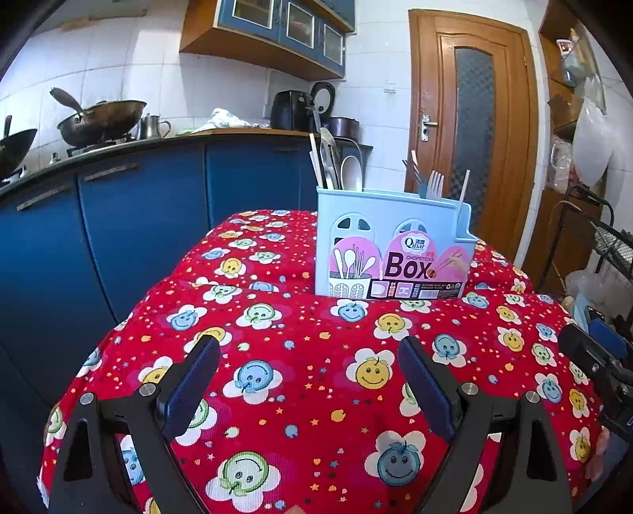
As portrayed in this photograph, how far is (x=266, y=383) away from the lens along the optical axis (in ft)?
0.513

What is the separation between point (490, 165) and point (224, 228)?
153.6cm

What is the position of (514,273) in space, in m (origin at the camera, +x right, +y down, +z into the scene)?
(0.357, 0.004, 0.321)

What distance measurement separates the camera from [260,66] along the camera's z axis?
3.586 feet

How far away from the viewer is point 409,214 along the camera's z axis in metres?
0.218

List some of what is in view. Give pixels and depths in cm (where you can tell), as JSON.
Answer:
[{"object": "white fork", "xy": [435, 183]}, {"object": "thin chopstick", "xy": [464, 185]}, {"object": "white spoon", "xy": [351, 174], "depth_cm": 25.8}, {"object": "table", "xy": [300, 348], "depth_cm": 18.6}]

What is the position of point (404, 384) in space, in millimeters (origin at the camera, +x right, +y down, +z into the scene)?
(68, 82, 155)

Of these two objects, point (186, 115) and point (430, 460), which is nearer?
point (430, 460)

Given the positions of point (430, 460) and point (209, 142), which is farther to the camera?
point (209, 142)

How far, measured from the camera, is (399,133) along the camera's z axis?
1.354m

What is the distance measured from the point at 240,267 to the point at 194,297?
83mm

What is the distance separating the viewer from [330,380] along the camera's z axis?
0.161 m

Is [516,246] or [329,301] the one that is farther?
[516,246]

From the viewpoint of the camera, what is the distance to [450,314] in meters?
0.220

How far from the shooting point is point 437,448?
10.4cm

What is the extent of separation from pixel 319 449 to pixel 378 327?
122 mm

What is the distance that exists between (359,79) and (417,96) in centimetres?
43.7

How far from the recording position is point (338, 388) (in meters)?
0.155
